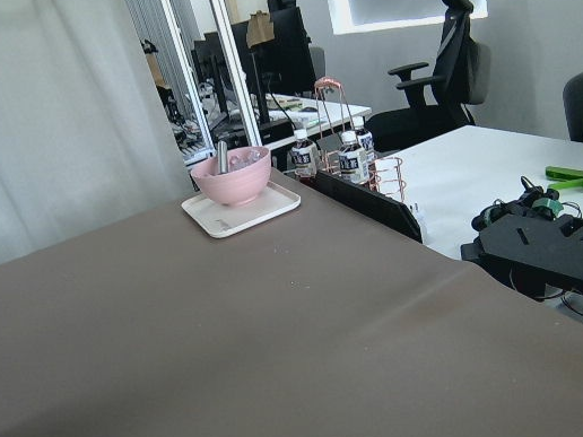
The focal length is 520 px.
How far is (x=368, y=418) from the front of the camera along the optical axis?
0.54 metres

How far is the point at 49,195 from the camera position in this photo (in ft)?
5.88

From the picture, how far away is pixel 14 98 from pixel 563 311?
169.2 centimetres

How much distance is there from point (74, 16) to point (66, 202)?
622mm

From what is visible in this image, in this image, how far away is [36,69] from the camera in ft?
5.59

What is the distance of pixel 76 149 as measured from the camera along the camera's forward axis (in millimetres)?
1799

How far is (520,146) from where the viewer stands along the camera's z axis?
4.639ft

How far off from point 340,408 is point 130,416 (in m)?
0.26

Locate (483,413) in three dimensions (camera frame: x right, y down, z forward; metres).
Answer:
(0.188, 0.192, 0.513)

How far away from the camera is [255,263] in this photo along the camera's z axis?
93.5 cm

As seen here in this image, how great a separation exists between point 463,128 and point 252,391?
1290 mm

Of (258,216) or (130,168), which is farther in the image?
(130,168)

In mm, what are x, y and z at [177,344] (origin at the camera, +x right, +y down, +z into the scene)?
(-166, 185, 753)

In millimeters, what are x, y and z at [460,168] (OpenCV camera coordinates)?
(435, -128, 1367)

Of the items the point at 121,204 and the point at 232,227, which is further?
the point at 121,204

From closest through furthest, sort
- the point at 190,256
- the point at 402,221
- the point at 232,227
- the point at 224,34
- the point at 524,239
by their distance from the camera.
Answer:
the point at 524,239, the point at 402,221, the point at 190,256, the point at 232,227, the point at 224,34

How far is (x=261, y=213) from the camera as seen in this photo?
3.713 feet

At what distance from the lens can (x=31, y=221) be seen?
1.79 m

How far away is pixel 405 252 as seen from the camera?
843 mm

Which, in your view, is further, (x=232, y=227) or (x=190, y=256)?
(x=232, y=227)

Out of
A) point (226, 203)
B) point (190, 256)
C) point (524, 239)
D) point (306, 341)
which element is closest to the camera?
point (306, 341)

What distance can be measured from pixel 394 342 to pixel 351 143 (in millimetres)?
593

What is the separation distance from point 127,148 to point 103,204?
22.1cm
